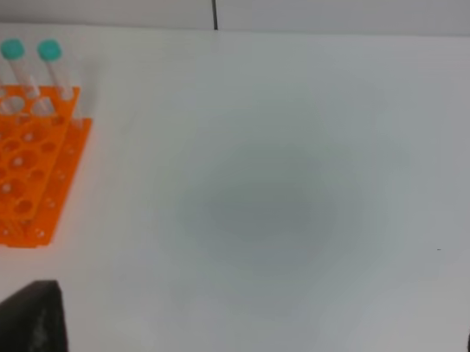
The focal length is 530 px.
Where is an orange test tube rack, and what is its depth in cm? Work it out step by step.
Location: (28, 153)
Edge pixels: (33, 99), (33, 246)
Span in pixels = 246 - 99 = 147 px
Actual span ≈ 14.9 cm
Distance = focal length × actual span / span in pixels = 530 × 14.9 / 147 = 53.7 cm
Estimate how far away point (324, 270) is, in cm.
49.0
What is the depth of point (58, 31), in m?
0.70
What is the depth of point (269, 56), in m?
0.68
